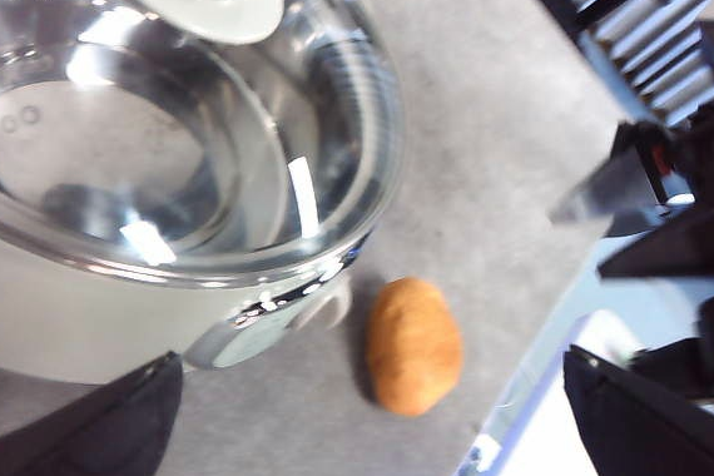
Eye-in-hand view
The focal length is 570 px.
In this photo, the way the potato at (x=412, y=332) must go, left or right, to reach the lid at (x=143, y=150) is left.
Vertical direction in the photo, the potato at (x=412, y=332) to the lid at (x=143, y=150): up.
